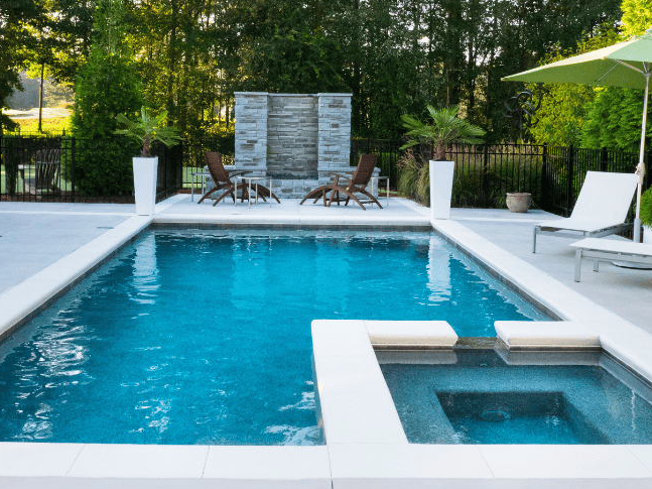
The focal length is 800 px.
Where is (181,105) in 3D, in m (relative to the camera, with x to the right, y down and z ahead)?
(-5.07, -4.89, 28.10)

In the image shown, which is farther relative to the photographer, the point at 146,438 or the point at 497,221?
the point at 497,221

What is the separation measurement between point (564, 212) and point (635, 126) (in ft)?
8.81

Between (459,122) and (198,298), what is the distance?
24.3 ft

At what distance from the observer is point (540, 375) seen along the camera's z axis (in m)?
5.04

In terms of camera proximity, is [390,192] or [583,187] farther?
[390,192]

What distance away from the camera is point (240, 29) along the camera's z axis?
82.3 feet

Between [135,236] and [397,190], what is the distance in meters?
7.70

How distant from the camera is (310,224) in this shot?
12.0 m

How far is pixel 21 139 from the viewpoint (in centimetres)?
1531

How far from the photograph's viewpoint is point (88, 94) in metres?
15.0

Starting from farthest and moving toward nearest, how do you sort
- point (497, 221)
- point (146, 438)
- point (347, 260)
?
point (497, 221), point (347, 260), point (146, 438)

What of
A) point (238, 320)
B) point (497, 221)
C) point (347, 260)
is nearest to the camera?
point (238, 320)

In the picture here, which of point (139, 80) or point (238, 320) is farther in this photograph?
point (139, 80)

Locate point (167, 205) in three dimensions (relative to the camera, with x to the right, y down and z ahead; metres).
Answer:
(-2.79, -0.69, 14.09)

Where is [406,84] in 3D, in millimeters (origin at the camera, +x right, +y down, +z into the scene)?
(2336, -4655, 23450)

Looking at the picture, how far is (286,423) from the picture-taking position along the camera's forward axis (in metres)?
4.20

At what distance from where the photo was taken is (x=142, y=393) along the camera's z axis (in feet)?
15.1

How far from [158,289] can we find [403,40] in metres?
17.3

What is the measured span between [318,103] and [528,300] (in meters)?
10.4

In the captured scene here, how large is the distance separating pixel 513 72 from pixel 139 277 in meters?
19.6

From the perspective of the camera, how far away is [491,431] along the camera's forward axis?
13.5 ft

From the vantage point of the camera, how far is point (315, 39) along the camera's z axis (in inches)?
909
